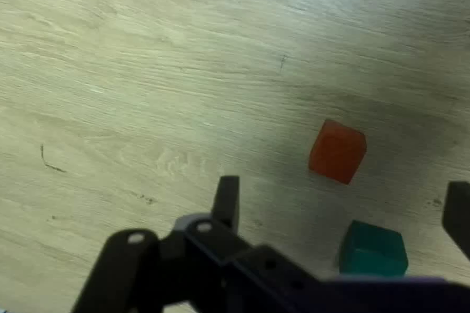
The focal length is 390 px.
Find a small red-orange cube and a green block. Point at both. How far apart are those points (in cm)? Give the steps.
Small red-orange cube: at (339, 147), depth ≈ 33.8 cm
Green block: at (372, 255), depth ≈ 35.7 cm
Gap in the image plane ≈ 10.5 cm
Depth gap = 35.7 - 33.8 = 1.9 cm
Straight-line distance = √(gap in the image plane² + depth gap²) = √(10.5² + 1.9²) = 10.7 cm
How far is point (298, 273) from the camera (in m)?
0.09
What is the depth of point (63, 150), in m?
0.43
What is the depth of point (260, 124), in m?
0.37
